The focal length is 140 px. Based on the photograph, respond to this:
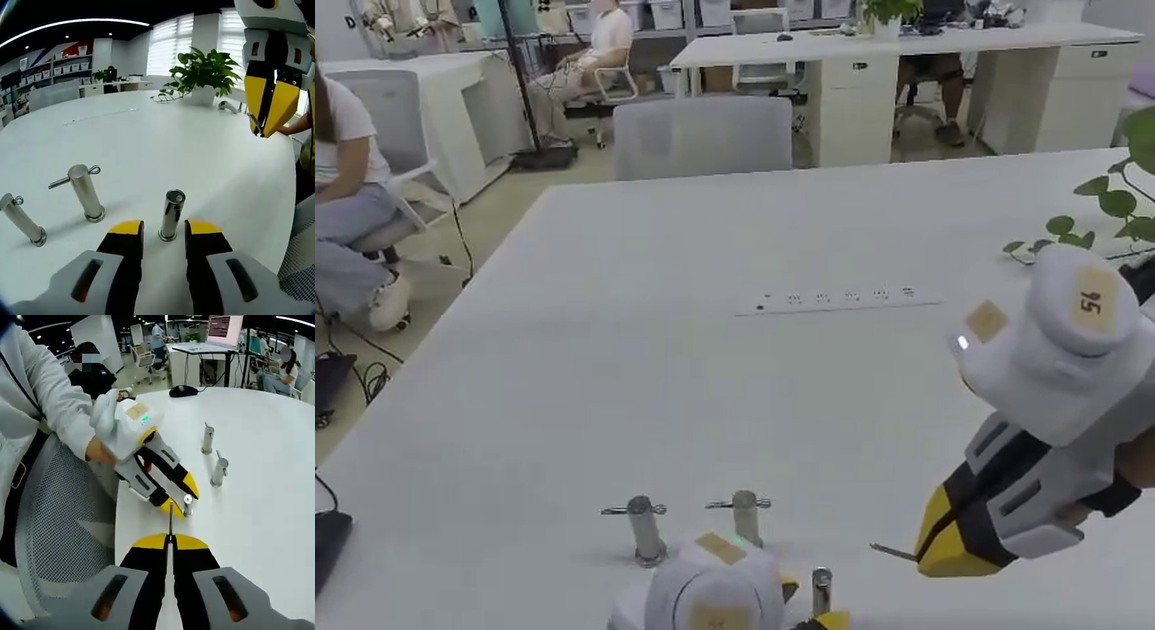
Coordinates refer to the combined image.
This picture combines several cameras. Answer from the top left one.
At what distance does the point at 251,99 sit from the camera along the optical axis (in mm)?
83

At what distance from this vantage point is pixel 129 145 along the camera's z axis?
0.277 metres

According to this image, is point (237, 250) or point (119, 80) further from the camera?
point (119, 80)

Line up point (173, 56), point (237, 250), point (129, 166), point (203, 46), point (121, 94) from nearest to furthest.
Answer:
point (237, 250), point (129, 166), point (121, 94), point (203, 46), point (173, 56)

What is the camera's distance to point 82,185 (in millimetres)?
104

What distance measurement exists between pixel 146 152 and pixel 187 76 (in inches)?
23.56

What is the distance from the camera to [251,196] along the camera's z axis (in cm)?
17.0

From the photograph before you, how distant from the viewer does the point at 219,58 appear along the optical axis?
0.549 metres

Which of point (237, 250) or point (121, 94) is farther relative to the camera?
point (121, 94)

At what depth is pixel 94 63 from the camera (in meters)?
3.700

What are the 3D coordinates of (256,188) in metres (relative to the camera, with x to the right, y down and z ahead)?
(0.166, 0.052, 0.185)

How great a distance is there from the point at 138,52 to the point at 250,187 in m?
5.011

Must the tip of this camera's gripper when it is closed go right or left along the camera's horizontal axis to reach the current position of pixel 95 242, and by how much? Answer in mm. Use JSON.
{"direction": "left", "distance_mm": 71}

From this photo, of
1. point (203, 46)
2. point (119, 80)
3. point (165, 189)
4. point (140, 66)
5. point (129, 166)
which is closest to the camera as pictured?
point (165, 189)

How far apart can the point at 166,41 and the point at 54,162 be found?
3942 mm

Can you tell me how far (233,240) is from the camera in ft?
0.377

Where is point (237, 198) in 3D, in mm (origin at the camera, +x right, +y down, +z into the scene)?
(114, 59, 168)

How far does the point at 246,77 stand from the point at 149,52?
14.668ft

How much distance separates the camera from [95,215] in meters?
0.128

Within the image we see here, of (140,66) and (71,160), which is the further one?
(140,66)

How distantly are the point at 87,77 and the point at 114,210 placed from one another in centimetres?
523.8

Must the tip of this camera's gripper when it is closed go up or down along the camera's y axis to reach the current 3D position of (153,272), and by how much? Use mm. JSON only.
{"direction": "down", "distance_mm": 40}

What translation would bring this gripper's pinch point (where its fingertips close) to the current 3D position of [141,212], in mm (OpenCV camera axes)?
(-26, 2, 33)

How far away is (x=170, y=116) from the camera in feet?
1.515

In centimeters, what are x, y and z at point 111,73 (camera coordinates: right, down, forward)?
(-120.1, -215.5, 293.1)

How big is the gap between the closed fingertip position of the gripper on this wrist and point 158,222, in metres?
0.026

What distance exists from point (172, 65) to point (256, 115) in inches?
140.47
